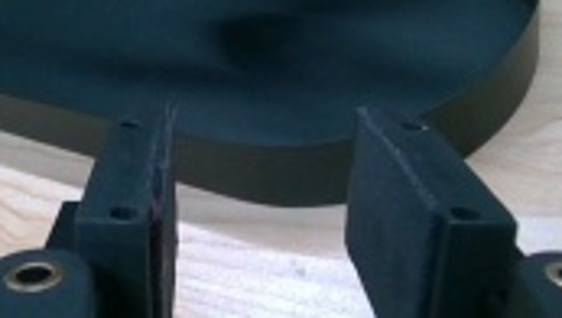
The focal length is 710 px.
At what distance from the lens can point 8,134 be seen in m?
0.290

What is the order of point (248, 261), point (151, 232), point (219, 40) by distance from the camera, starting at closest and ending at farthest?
point (151, 232) → point (248, 261) → point (219, 40)

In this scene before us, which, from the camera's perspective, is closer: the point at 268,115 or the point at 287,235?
the point at 287,235

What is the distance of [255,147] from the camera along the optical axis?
212 mm

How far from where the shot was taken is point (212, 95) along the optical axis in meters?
0.274

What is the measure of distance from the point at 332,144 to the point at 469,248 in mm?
132

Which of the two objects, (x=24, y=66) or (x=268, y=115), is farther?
(x=24, y=66)

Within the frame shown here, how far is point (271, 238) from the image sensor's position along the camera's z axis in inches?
8.89

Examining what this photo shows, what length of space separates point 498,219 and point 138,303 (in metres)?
0.039

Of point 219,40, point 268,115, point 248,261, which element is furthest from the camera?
point 219,40

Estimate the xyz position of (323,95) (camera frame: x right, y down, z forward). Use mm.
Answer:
(15, -23, 260)

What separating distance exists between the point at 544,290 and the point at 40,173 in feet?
0.764

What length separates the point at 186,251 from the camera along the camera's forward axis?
0.229m

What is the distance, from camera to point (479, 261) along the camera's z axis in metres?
0.077

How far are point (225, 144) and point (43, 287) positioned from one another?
0.150 meters

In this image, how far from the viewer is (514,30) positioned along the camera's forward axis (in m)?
0.261

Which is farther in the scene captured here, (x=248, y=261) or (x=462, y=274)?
(x=248, y=261)

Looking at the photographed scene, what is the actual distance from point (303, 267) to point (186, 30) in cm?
13.6

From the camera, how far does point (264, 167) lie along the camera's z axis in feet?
0.717

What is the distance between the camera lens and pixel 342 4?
0.294 m

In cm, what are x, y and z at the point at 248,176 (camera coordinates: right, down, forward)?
(-1.1, 0.6, 22.6)

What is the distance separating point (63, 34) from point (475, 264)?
29.0 centimetres

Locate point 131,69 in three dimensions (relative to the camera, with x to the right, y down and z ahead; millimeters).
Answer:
(-65, -39, 298)
